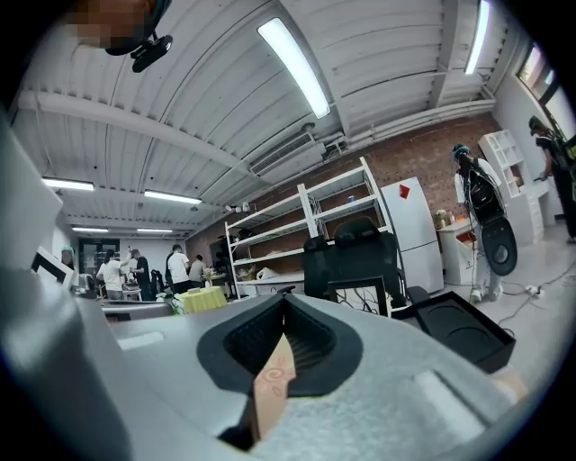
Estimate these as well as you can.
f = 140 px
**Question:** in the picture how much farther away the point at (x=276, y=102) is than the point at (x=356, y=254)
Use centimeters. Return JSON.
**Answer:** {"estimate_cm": 48}

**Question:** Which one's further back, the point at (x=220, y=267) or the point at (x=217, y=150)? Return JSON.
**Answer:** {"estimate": "point at (x=220, y=267)"}

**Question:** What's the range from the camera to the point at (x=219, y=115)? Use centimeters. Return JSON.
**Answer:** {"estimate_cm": 140}

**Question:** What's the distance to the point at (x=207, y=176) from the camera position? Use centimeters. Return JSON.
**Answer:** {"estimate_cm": 255}

